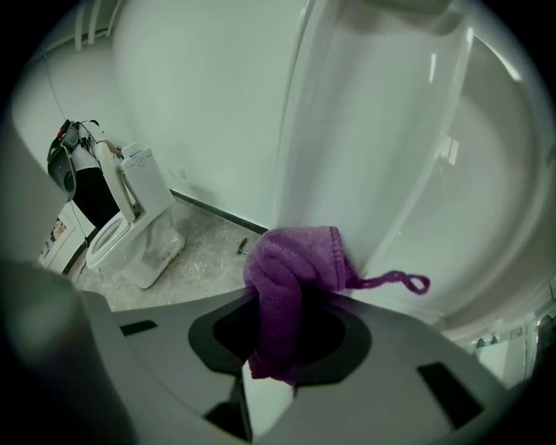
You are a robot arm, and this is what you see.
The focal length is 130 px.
Question: What's the distance from my viewpoint to the surface at (167, 275) in centimeters?
Answer: From where the picture was taken, the surface at (167, 275) is about 69.3 cm away.

Question: Locate the purple cloth with one point.
Answer: (291, 269)

Question: Please determine how far apart the surface at (323, 289) and the surface at (217, 230) are. In centimeters, please.
Answer: In the real scene, the surface at (323, 289) and the surface at (217, 230) are separated by 103.1 cm, point to point.

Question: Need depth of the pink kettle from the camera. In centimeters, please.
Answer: The camera can't see the pink kettle from here.

